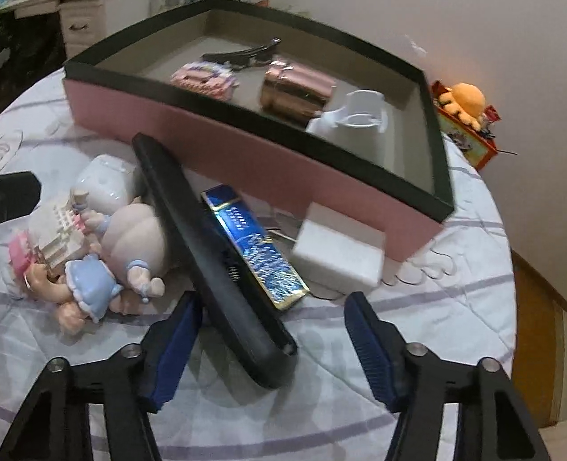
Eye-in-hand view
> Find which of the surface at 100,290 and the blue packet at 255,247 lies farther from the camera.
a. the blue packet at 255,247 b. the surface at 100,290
a
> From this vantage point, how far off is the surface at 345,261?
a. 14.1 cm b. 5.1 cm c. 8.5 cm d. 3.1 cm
a
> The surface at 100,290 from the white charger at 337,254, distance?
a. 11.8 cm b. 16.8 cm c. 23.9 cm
a
